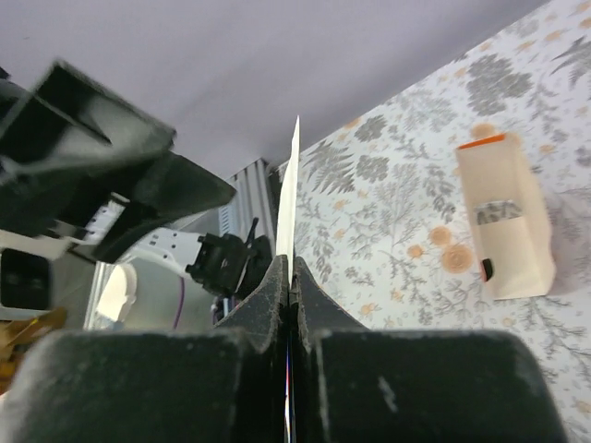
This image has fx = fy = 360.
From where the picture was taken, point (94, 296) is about 0.94 m away.
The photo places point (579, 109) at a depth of 0.47 m.
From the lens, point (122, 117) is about 0.19 m away.
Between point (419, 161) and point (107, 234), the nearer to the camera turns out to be point (107, 234).
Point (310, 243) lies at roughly 0.62 m from the camera.
